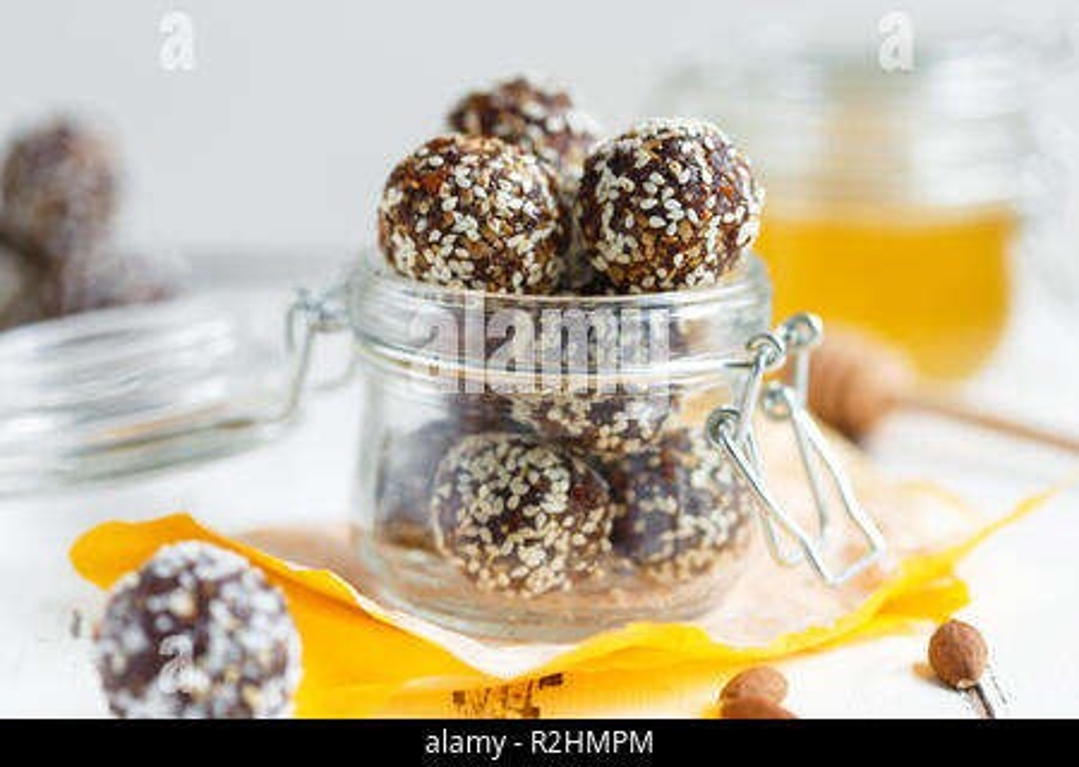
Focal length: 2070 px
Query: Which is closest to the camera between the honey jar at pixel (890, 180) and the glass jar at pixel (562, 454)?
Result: The nearer one is the glass jar.
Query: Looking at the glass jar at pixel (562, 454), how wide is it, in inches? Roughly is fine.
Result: Close to 3 in.
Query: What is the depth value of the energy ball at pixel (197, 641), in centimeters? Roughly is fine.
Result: I'd estimate 34 cm.
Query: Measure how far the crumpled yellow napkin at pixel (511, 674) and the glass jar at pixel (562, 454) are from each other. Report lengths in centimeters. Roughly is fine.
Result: About 4 cm, straight-line.
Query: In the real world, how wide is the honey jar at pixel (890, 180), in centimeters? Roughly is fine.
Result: About 10 cm.
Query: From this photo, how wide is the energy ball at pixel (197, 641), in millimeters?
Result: Around 33 mm, I'd say.
